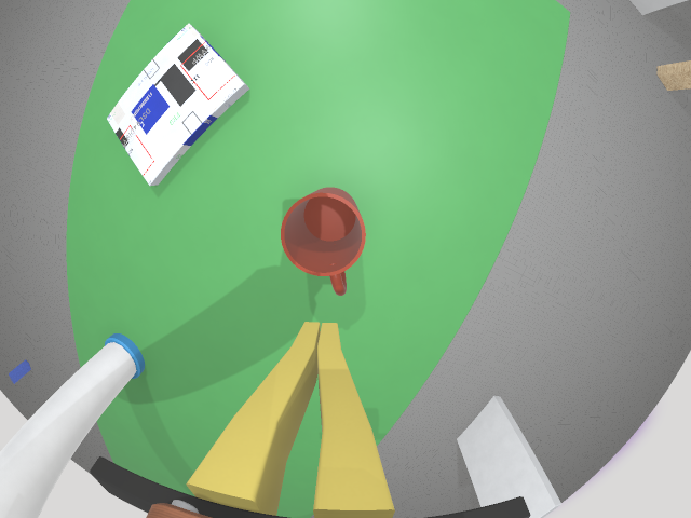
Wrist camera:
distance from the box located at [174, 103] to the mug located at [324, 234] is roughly 25.2 cm
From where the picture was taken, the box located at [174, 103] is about 26.0 cm away.
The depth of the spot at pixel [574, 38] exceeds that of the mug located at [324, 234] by 38.6 cm.
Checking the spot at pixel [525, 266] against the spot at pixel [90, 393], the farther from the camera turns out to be the spot at pixel [525, 266].
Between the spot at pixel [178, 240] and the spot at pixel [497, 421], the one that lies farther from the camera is the spot at pixel [497, 421].
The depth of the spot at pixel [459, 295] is 35.5 cm.
